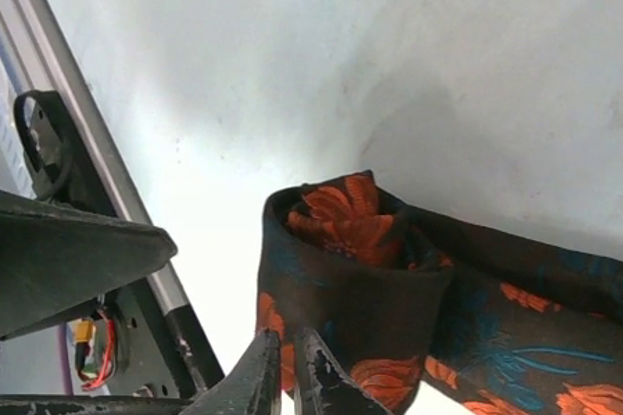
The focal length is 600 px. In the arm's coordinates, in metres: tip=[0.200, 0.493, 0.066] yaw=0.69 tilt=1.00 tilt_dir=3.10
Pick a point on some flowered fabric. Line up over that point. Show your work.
Flowered fabric: pixel (600, 354)
Spot straight below the gripper: (422, 289)
Error right in the image ≈ 0.058 m
Error up in the image ≈ 0.001 m
Image right, in the arm's axes = (cos(yaw), sin(yaw)) = (cos(0.69), sin(0.69)) = (0.771, 0.637)
Image up, in the arm's axes = (-sin(yaw), cos(yaw)) = (-0.637, 0.771)
Move = error right * image right + error up * image up = 0.058 * (0.771, 0.637) + 0.001 * (-0.637, 0.771) = (0.044, 0.038) m
Target = tip + move = (0.200, 0.493) + (0.044, 0.038) = (0.244, 0.531) m
Distance to move = sqrt(0.044^2 + 0.038^2) = 0.058 m
Already lined up (within 0.02 m)? 0.058 >= 0.02, so no
